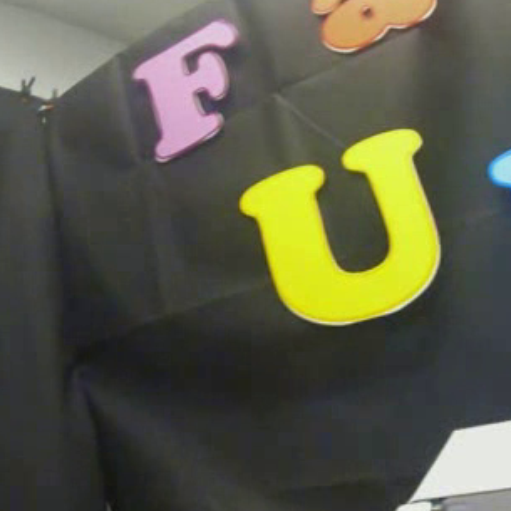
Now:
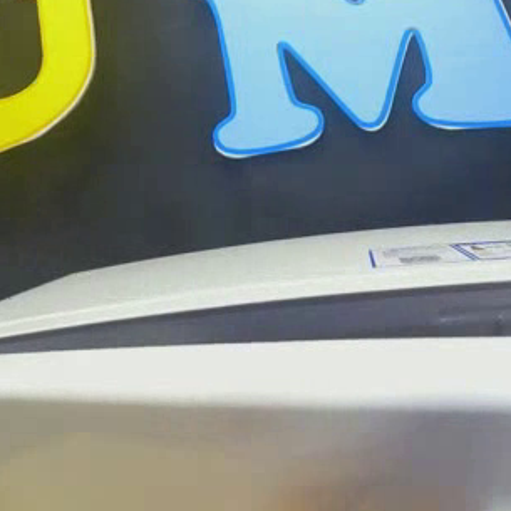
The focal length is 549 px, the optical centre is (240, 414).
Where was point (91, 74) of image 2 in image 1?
[438, 258]
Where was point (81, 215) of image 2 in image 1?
[438, 374]
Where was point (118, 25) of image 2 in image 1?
[448, 212]
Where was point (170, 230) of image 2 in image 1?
out of view
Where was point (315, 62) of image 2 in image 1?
out of view
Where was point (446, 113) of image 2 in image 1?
out of view
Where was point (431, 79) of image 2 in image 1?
out of view
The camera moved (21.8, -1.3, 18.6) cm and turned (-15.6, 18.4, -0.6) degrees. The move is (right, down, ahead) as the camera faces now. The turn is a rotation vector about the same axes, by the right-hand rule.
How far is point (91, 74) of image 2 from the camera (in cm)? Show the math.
Same point in image 1: (438, 258)
Lens distortion: too large to triangulate
Depth by eye ≈ 48.5 cm
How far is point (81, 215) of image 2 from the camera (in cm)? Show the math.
Same point in image 1: (438, 374)
Lens distortion: too large to triangulate
Depth by eye ≈ 56.3 cm
